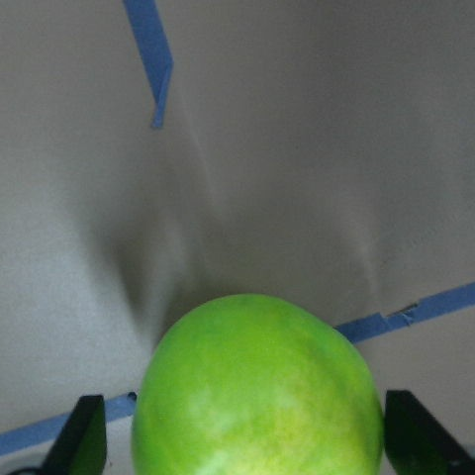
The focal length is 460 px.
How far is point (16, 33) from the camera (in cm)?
14.8
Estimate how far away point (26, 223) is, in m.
0.164
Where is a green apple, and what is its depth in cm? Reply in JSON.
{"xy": [255, 390], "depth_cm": 12.2}
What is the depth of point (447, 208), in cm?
17.2
